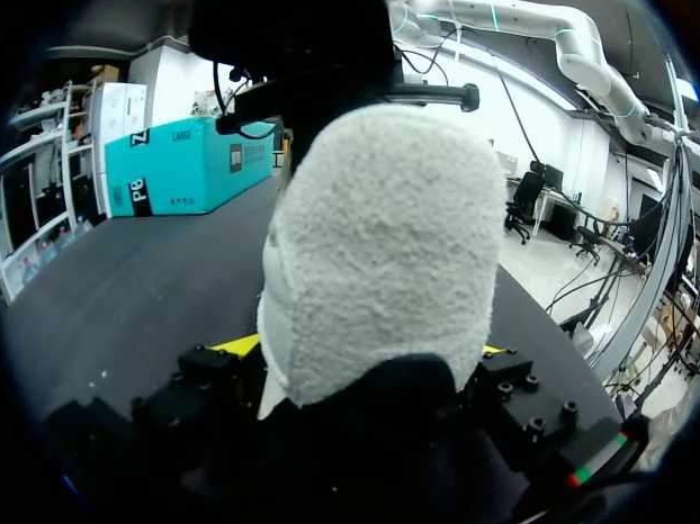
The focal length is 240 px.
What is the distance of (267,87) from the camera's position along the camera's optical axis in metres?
0.09

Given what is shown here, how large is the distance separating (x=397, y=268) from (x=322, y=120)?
3.58 inches

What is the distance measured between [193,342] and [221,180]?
0.33 meters

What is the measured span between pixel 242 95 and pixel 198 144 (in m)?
0.25

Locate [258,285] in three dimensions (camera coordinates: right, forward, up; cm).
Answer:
(-7.4, 18.0, -1.9)

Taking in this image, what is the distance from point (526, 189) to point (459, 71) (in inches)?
72.99

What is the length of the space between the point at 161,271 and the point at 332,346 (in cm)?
21.7

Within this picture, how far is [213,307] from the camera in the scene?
14.9cm

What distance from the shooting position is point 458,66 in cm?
215.6

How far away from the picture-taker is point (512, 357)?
0.07 metres

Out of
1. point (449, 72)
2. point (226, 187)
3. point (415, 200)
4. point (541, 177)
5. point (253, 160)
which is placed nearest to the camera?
point (415, 200)

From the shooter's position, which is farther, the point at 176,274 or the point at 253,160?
the point at 253,160

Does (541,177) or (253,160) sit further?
(541,177)

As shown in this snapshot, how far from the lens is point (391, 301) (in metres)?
0.05

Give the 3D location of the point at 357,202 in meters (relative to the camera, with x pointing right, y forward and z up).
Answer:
(0.002, 0.048, 0.012)

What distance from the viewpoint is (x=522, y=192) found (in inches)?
87.24

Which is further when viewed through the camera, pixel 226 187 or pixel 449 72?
pixel 449 72

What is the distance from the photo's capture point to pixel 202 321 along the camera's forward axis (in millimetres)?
136

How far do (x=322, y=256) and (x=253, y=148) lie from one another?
0.54m

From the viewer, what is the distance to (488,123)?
2.54 m

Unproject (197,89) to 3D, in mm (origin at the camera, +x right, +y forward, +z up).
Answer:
(-2275, 2233, 2523)

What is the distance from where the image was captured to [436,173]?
0.05 meters

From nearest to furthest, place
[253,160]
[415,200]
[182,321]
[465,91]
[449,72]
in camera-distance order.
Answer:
[415,200]
[465,91]
[182,321]
[253,160]
[449,72]
